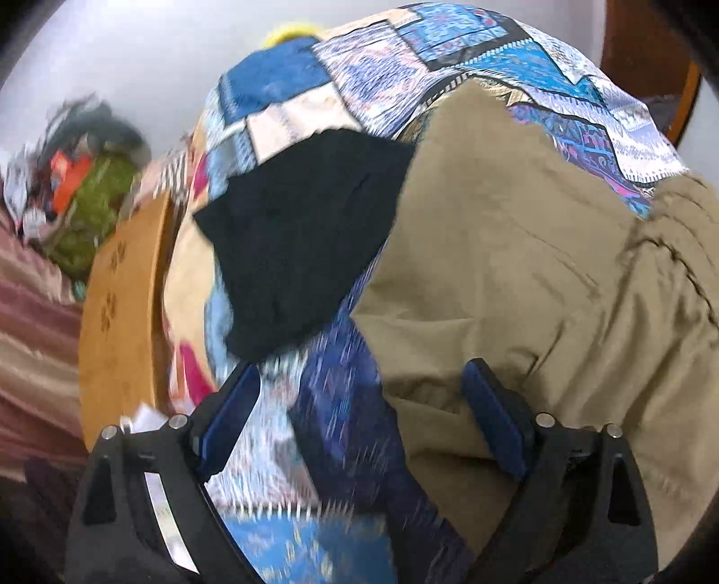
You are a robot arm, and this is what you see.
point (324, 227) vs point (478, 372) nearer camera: Point (478, 372).
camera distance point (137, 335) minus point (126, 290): -5 centimeters.
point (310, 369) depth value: 19 centimeters.
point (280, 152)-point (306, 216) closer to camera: Point (306, 216).
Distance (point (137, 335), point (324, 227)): 34 centimeters.
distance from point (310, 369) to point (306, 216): 17 centimeters.
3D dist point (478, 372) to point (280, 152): 38 centimeters.
